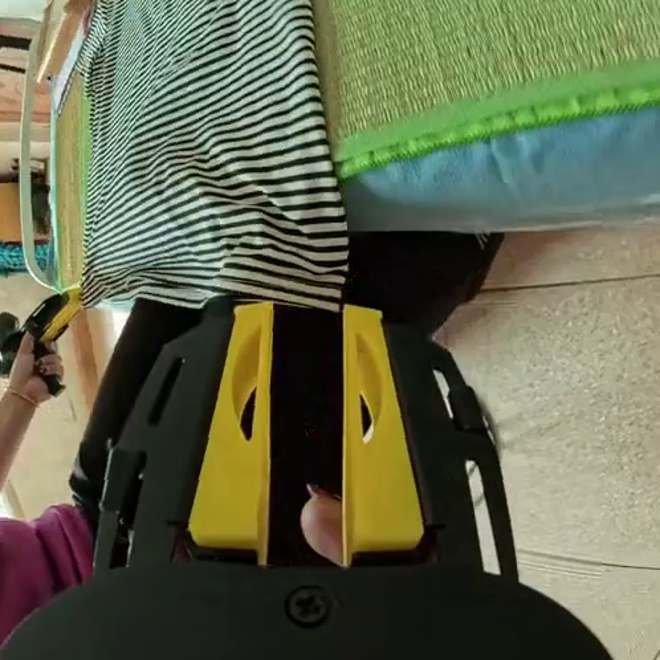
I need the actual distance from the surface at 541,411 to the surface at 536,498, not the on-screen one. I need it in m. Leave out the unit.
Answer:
0.191
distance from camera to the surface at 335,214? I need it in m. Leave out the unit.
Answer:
0.222
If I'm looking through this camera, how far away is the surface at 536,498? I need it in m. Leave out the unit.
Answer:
0.646
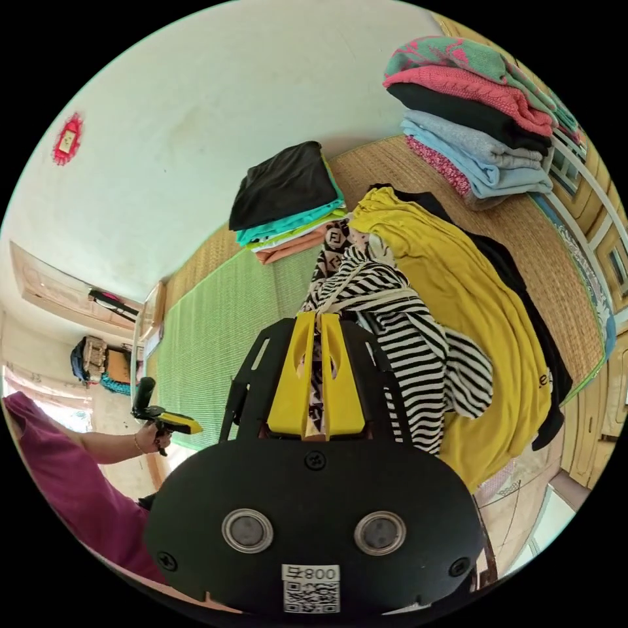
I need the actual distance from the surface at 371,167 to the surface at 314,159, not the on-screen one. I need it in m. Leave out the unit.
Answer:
0.212
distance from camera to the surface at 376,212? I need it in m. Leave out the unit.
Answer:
0.268
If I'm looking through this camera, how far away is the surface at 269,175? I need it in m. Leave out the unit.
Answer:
0.414
